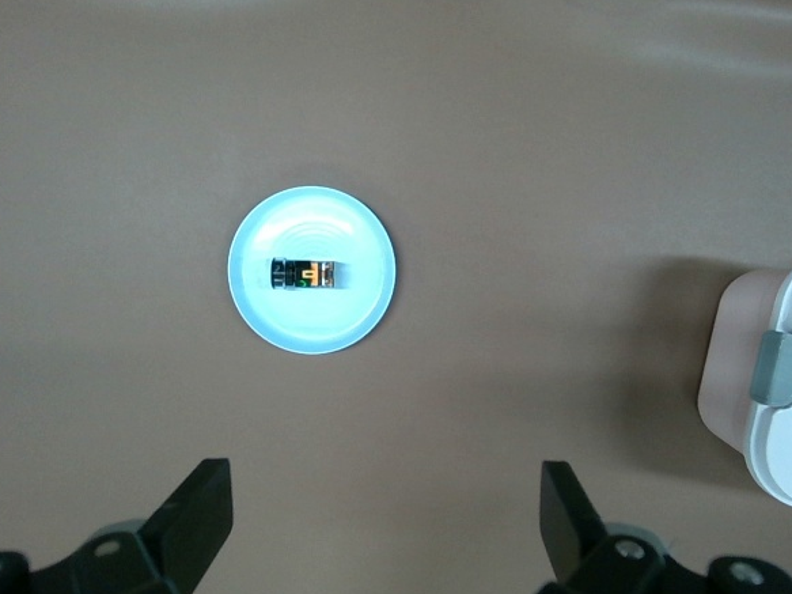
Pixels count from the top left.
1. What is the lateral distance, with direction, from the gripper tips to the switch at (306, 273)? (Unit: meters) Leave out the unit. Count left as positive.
+0.111
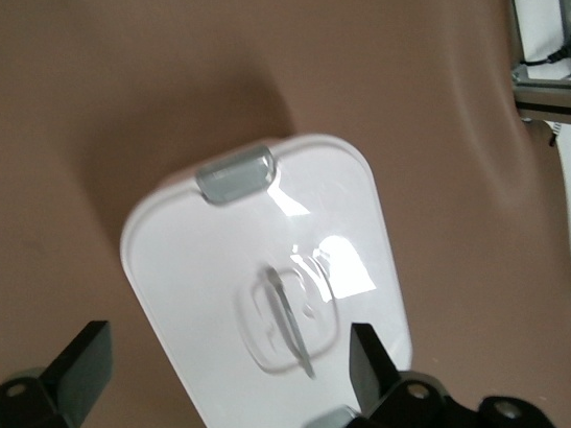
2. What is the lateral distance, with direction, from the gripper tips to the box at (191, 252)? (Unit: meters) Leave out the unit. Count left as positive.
+0.045
